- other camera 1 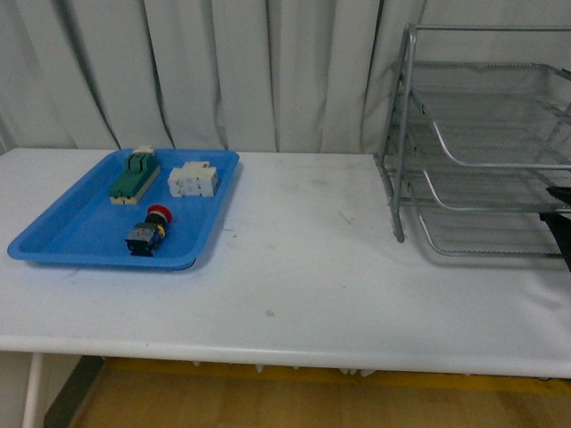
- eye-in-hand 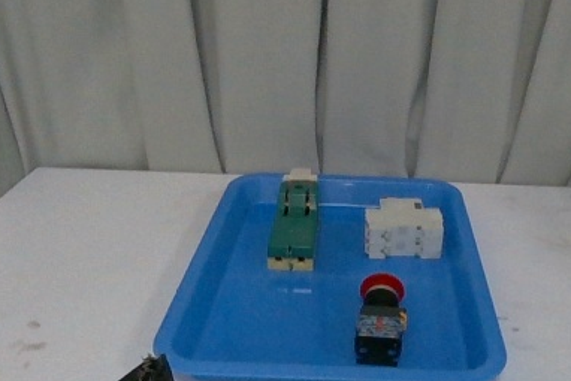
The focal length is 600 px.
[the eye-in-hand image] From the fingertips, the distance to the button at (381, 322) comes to 0.36 m.
